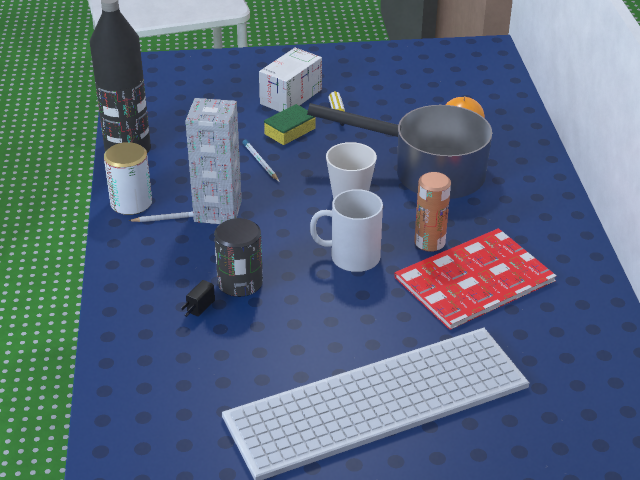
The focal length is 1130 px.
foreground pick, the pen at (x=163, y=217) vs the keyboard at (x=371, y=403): The keyboard.
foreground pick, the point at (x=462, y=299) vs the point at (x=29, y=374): The point at (x=462, y=299).
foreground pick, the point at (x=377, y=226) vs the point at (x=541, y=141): The point at (x=377, y=226).
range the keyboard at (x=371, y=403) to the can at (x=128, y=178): 0.6 m.
